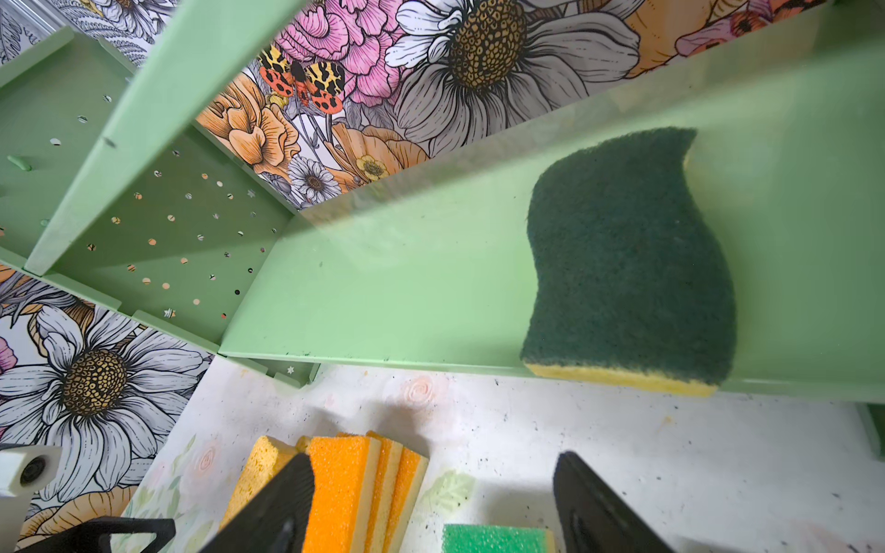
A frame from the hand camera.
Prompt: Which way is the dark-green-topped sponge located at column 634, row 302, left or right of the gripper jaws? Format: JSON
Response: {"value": "right"}

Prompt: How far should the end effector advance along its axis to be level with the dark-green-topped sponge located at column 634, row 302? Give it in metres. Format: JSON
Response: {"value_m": 0.037}

